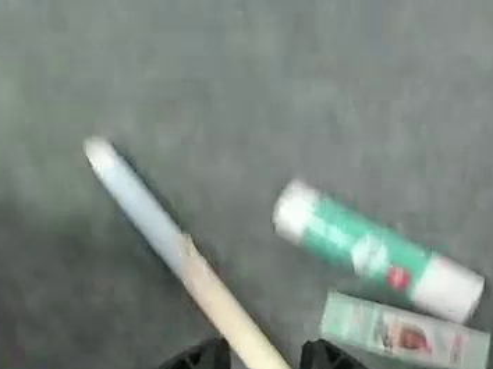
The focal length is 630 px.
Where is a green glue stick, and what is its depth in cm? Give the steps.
Pixel: (375, 252)
Edges: (363, 278), (389, 229)
Size in pixels = √((389 − 363)² + (278 − 229)²) = 55 px
Actual size ≈ 2.1 cm
Depth = focal length × actual size ÷ size in pixels = 630 × 2.1 ÷ 55 = 24.1 cm
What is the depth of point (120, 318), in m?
0.243
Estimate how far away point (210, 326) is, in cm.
24.2
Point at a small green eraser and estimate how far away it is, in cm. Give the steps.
Pixel: (405, 334)
Edges: (324, 313), (488, 358)
Size in pixels = √((488 − 324)² + (358 − 313)²) = 170 px
Actual size ≈ 6.0 cm
Depth = focal length × actual size ÷ size in pixels = 630 × 6.0 ÷ 170 = 22.2 cm
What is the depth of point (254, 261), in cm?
25.2
